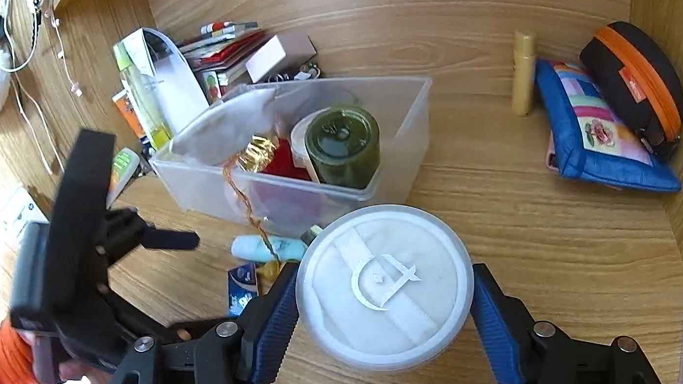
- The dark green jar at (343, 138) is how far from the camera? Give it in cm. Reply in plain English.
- 17.0 centimeters, roughly.
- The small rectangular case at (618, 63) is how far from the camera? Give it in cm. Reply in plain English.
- Somewhere near 18.5 centimeters.
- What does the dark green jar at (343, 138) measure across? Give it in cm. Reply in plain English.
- 4.2 centimeters or so.
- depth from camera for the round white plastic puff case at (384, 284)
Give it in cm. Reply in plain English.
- I'd say 10.4 centimeters.
